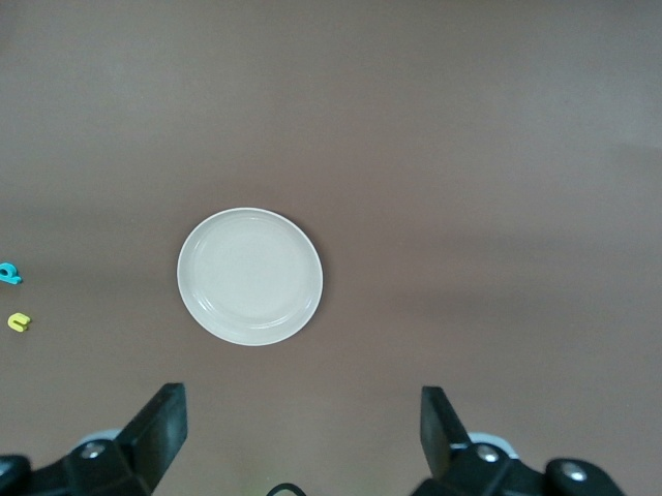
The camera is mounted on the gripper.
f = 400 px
Please identify which of pixel [265, 49] and pixel [399, 340] is nearest the camera. Reply in plain English.
=> Pixel [265, 49] is in front.
What distance is pixel [49, 350] from the camera at? A rough figure will do. Reply in plain English.
=> The depth is 60 centimetres.
Pixel [49, 350] is how far from pixel [265, 49]? A rough figure will do. Reply in plain English.
=> Just about 54 centimetres.
